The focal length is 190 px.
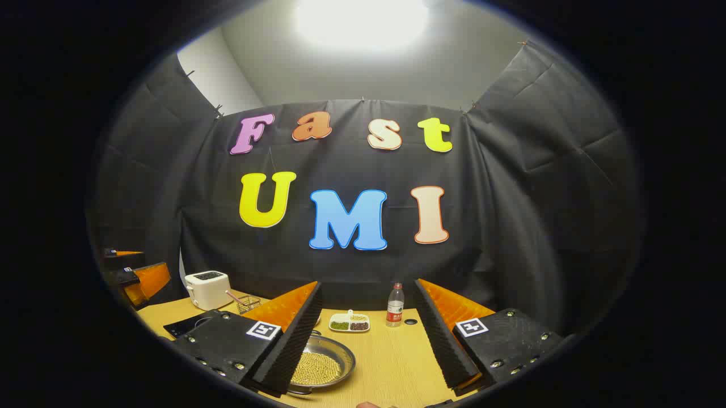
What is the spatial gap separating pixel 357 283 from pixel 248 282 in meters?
0.572

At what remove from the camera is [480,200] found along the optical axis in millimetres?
771

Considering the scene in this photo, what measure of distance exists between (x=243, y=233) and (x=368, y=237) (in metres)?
0.638

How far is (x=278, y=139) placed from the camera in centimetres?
87.7

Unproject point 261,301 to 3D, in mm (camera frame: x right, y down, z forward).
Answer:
(-499, 508, 667)

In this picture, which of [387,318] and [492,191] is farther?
[492,191]

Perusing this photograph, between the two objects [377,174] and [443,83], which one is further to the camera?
[443,83]

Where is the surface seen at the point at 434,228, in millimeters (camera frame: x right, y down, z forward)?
(321, 101, 784)

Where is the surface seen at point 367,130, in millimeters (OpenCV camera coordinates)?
(15, -472, 890)

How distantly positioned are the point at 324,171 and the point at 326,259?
460 millimetres

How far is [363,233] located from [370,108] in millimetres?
816

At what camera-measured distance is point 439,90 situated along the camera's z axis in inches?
68.88

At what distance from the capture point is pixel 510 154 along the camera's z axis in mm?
634

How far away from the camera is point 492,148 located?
74.8 centimetres

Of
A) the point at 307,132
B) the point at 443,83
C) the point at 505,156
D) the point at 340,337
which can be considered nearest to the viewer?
the point at 340,337

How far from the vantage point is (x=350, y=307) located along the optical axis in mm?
723

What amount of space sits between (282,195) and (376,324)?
772 mm

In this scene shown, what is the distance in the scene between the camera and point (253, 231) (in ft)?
2.545

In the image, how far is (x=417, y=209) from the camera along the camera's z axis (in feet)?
2.640

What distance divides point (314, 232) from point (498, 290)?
3.064 ft

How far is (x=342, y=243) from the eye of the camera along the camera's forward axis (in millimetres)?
777

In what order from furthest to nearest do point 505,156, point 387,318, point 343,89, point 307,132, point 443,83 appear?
point 343,89 > point 443,83 > point 307,132 > point 505,156 > point 387,318

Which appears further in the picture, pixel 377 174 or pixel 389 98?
pixel 389 98
